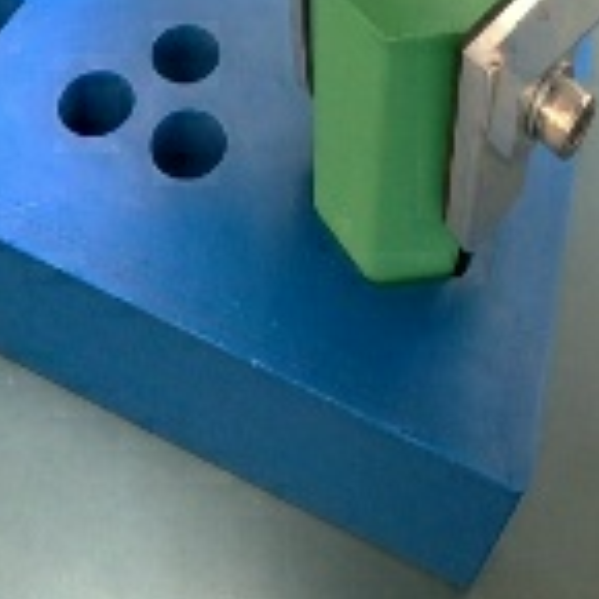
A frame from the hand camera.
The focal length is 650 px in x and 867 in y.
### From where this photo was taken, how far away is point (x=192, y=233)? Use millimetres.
I'd say 155 mm.

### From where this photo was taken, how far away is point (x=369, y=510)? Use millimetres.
I'd say 159 mm.

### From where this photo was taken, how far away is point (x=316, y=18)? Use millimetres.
I'd say 128 mm.

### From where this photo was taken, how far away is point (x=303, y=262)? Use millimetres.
I'd say 153 mm.

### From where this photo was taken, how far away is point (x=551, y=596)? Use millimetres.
I'd say 167 mm.

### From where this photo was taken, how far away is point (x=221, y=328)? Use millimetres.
I'd say 141 mm.

